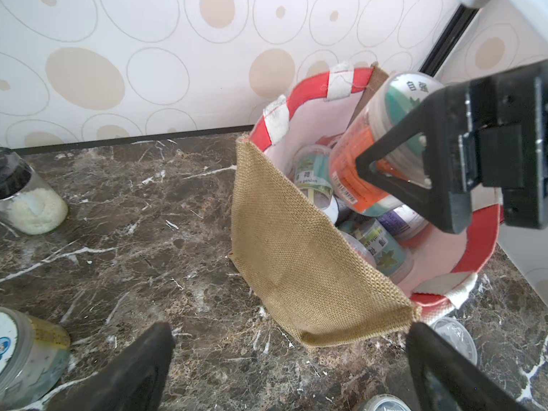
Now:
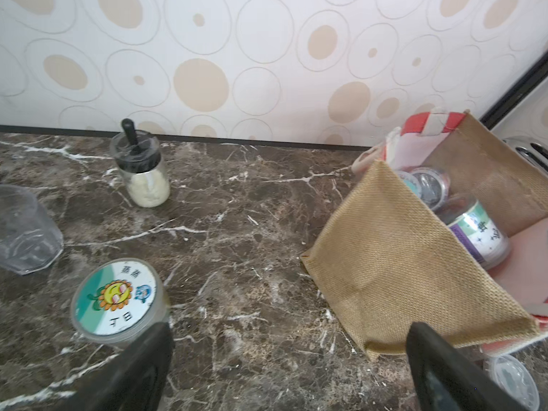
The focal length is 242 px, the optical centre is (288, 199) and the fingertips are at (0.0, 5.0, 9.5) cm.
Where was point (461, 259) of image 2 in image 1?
[340, 246]
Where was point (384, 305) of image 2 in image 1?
[297, 300]
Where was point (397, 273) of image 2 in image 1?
[300, 265]
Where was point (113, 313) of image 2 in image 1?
out of view
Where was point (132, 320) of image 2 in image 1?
out of view
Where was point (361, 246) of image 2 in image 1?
[263, 240]
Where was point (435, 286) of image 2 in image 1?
[333, 276]
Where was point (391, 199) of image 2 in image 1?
[269, 185]
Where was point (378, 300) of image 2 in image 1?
[291, 295]
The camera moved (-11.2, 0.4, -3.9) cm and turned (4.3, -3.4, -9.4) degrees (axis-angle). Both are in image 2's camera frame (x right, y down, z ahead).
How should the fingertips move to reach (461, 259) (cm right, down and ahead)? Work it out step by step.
In image 1: (340, 246)
Lens distortion: small
Without the rotation = (340, 246) rotated by (-4.3, 3.4, 9.4) degrees = (346, 275)
Disparity in x = 346 − 461 = -115 px
Pixels from centre = 346 − 288 = 58 px
Depth = (focal length × move right − pixels from centre × move ahead) / disparity = (242 × (-11.2) − 58 × (-3.9)) / (-115) = (-2710.4 − (-226.2)) / (-115) = -2484.2 / (-115) = 21.6 cm
Right of the camera ≈ 15.5 cm
Down from the camera ≈ 5.0 cm
From the fingertips = (right, down, depth) − fingertips = (15.5, 5.0, 21.6) − (0.0, 5.0, 9.5) = (15.5, 0.0, 12.1) cm
If I closed now, would that point be between the fingertips? no
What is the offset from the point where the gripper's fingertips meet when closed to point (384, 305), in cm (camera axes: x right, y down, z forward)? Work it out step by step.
In image 1: (297, 300)
Lens distortion: small
Without the rotation = (297, 300) rotated by (-4.3, 3.4, 9.4) degrees = (293, 324)
Disparity in x = 293 − 384 = -91 px
Pixels from centre = 293 − 288 = 5 px
Depth = (focal length × move right − pixels from centre × move ahead) / disparity = (242 × (-11.2) − 5 × (-3.9)) / (-91) = (-2710.4 − (-19.5)) / (-91) = -2690.9 / (-91) = 29.6 cm
Right of the camera ≈ 11.7 cm
Down from the camera ≈ 12.1 cm
From the fingertips = (right, down, depth) − fingertips = (11.7, 12.1, 29.6) − (0.0, 5.0, 9.5) = (11.7, 7.1, 20.1) cm
If I closed now, would that point be between the fingertips? no
